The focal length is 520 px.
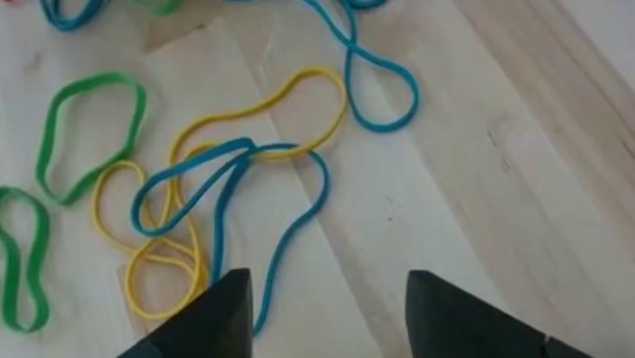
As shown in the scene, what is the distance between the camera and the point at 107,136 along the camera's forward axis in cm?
23.7

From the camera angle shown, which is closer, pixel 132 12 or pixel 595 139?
pixel 595 139

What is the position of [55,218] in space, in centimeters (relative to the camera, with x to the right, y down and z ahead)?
(-11.9, 1.8, 22.8)

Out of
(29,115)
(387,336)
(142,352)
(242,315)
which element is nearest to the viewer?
(142,352)

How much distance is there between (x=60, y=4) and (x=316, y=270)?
199 millimetres

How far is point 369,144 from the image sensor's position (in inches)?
8.30

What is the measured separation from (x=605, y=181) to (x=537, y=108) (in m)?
0.04

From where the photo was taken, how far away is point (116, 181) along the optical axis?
0.23 meters

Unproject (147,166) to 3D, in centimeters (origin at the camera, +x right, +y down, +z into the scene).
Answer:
(-7.6, -0.5, 22.7)

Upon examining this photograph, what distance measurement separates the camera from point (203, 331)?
7.4cm

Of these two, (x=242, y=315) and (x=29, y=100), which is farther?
(x=29, y=100)

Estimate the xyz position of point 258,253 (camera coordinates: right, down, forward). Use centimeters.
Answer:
(-2.4, 3.0, 20.5)

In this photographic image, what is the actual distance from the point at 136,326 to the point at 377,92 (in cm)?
13.7

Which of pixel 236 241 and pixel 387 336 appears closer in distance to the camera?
pixel 387 336

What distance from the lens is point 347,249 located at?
199 mm

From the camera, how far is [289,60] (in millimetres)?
231

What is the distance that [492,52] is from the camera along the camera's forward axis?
214 millimetres

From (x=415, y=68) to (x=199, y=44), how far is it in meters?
0.10

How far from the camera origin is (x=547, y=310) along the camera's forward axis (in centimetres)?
17.9

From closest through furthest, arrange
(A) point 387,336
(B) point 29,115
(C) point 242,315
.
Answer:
(C) point 242,315, (A) point 387,336, (B) point 29,115

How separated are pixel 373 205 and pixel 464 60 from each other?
0.229 ft

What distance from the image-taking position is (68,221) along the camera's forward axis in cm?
22.6

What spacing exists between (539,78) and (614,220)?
0.196 ft
